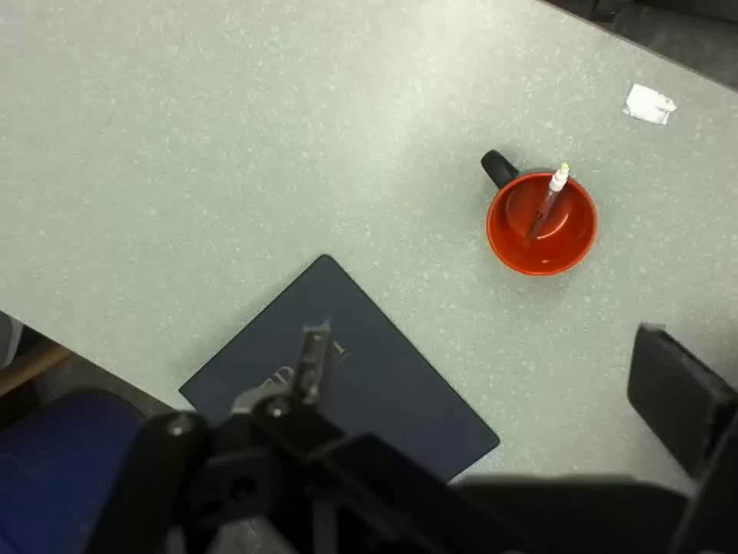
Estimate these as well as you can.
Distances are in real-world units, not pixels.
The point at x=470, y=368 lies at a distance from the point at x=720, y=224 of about 28.1 cm.
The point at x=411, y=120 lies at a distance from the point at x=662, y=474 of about 46.1 cm.
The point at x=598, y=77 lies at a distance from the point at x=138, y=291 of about 57.5 cm.
